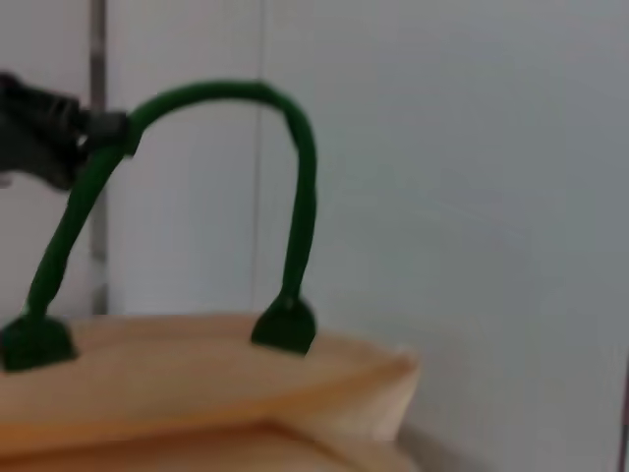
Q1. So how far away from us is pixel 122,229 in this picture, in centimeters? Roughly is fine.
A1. The depth is 91cm.

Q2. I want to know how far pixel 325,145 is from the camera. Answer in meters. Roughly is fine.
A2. It's 0.57m away.

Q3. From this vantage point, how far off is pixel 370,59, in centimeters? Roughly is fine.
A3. Roughly 52cm.

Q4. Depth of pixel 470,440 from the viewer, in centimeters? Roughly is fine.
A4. I'd estimate 47cm.

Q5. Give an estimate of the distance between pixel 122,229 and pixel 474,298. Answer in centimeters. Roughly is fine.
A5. approx 62cm

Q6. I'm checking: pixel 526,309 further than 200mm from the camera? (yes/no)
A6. Yes

